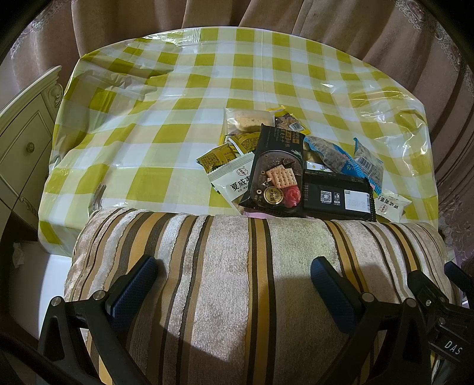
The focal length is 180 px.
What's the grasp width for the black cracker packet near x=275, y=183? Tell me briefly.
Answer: Approximately 5.6 centimeters.
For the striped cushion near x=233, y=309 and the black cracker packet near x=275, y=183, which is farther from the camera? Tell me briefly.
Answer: The black cracker packet, I'd say.
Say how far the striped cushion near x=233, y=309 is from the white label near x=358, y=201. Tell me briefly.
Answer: 18.5 centimeters
